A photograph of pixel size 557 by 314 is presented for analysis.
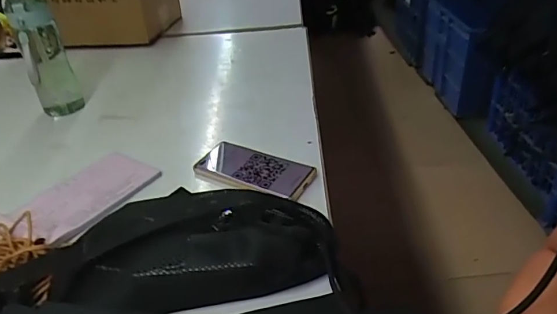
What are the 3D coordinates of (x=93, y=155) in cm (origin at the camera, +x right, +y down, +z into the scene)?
(-29.1, -0.3, 70.8)

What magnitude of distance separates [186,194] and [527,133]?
151.9 cm

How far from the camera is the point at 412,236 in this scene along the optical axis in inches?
78.17

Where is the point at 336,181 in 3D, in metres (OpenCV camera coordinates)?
(0.251, 0.107, 1.914)

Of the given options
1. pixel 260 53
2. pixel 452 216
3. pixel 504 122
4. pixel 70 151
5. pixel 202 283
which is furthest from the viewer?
pixel 452 216

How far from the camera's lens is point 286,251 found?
437mm

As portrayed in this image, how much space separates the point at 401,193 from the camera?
2017mm

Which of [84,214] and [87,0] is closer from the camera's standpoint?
[84,214]

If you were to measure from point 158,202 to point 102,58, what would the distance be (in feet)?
2.15

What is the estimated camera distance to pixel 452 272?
1940mm

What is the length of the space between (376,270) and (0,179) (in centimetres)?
152.2

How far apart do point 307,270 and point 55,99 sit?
1.987 feet

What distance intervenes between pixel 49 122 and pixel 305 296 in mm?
587

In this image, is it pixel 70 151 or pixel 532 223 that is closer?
pixel 70 151

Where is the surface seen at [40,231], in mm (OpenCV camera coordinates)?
(-288, 90, 546)

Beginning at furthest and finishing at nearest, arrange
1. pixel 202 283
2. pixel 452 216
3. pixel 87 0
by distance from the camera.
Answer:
1. pixel 452 216
2. pixel 87 0
3. pixel 202 283

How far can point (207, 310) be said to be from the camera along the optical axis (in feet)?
1.46

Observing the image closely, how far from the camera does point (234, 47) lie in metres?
1.02

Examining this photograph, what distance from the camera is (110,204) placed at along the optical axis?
57.5 centimetres

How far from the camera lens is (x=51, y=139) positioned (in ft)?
2.43

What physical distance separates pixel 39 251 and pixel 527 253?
201.6cm

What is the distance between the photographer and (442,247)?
6.469ft

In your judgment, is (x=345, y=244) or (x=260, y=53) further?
(x=345, y=244)
